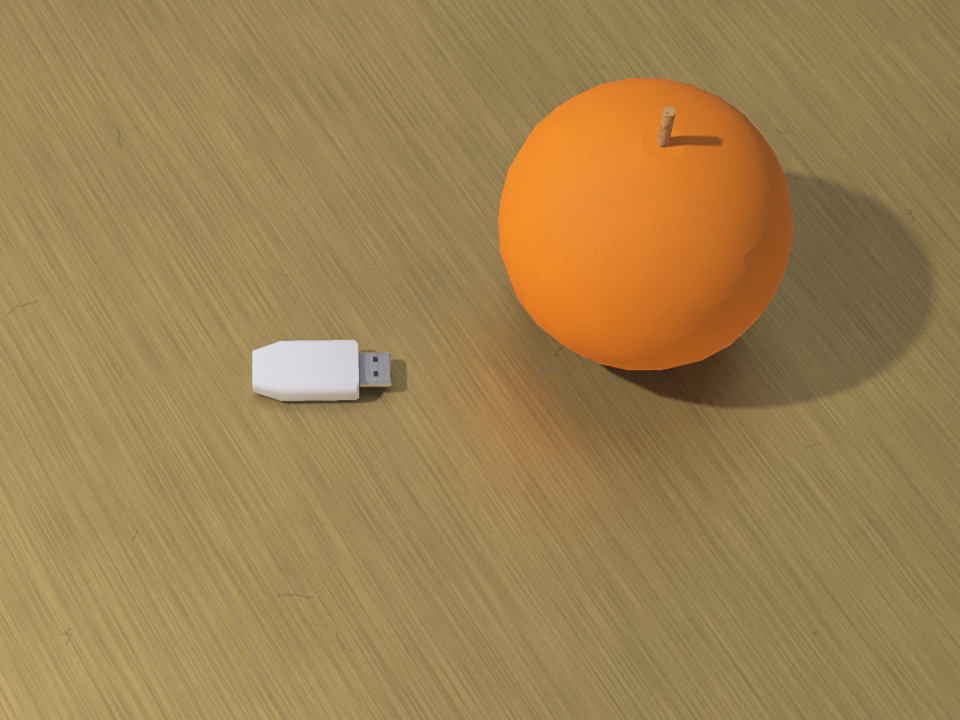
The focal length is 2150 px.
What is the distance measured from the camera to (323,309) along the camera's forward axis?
0.476 metres

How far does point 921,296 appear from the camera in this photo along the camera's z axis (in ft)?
1.599

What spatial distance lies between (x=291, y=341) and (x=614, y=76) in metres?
0.110

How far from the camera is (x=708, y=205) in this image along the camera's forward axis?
43.0cm

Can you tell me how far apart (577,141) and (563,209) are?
1.5 cm

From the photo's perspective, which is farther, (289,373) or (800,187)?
(800,187)

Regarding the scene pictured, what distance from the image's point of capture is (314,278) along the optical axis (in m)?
0.480

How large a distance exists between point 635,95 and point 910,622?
0.402 feet

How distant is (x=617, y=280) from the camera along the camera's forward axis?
43.1cm

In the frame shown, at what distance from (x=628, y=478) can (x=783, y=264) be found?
0.184 feet

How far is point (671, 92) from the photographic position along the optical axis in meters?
0.445

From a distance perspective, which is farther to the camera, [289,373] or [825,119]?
[825,119]

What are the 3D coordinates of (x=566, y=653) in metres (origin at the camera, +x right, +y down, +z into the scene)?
(0.018, 0.059, 0.436)

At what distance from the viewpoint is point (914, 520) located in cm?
45.7

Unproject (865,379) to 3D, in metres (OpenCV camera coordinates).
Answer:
(0.085, 0.004, 0.475)

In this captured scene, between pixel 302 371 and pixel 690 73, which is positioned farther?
pixel 690 73

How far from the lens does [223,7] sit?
1.704 feet
